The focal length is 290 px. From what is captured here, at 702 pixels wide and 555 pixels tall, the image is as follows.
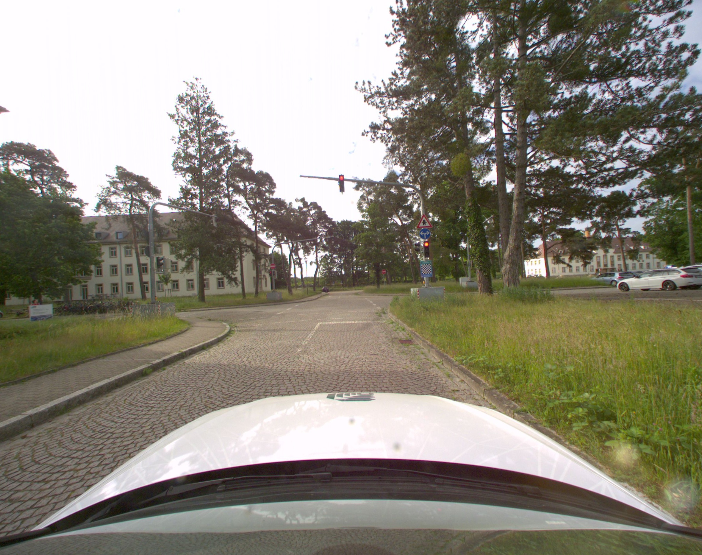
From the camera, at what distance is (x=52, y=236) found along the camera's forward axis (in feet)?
81.4

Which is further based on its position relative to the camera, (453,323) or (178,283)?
(178,283)

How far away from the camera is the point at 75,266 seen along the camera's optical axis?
1069 inches

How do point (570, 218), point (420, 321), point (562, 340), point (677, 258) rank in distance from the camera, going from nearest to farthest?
point (562, 340) < point (420, 321) < point (570, 218) < point (677, 258)

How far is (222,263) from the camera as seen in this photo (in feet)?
89.2

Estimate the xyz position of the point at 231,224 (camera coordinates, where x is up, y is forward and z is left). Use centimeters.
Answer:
(556, 3086, 1285)

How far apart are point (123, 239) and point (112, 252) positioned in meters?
3.15

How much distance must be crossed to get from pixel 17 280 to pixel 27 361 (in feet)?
111

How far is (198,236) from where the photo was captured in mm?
28109

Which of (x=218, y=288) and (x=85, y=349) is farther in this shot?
(x=218, y=288)

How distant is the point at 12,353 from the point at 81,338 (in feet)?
4.10

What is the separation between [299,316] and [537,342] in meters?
12.5

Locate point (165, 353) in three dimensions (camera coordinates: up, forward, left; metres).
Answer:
(-1.84, 6.98, 4.57)

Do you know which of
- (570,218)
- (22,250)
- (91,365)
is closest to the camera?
(91,365)

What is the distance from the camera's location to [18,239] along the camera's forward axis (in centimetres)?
2430

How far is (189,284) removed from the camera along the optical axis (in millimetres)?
55028

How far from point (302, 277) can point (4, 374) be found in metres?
62.8

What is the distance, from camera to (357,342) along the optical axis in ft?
24.7

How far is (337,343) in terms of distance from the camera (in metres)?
7.48

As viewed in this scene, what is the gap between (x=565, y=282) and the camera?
101ft

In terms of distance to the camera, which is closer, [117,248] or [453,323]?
[453,323]

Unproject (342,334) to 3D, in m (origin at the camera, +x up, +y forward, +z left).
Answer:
(-1.75, 8.90, 0.29)

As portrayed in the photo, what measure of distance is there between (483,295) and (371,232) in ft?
103
